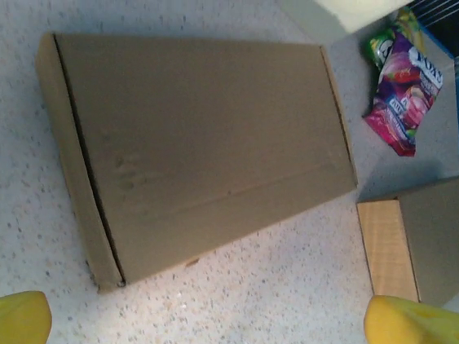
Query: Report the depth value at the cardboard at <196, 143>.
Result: 23.3 cm
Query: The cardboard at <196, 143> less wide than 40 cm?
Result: yes
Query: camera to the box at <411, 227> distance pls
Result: 39.3 cm
